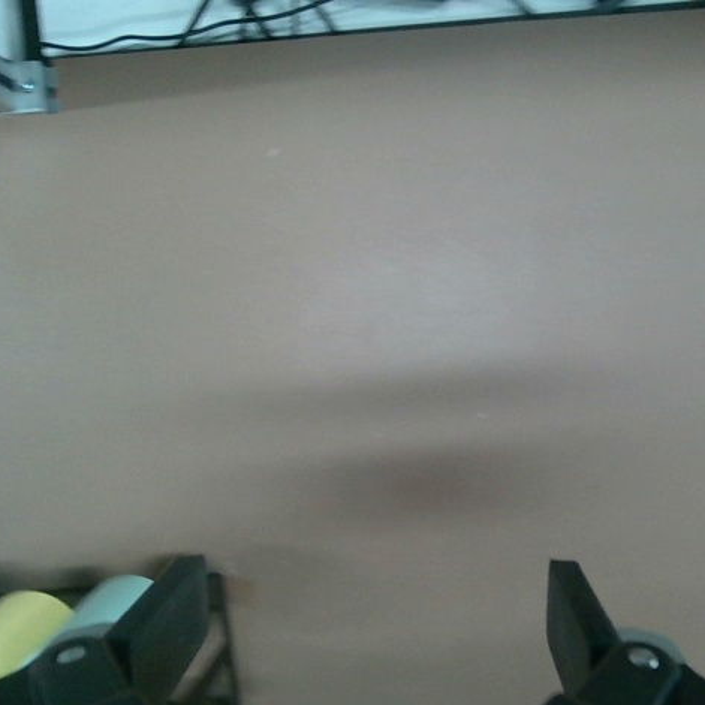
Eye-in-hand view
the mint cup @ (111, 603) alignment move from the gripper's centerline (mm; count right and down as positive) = (-196, 129)
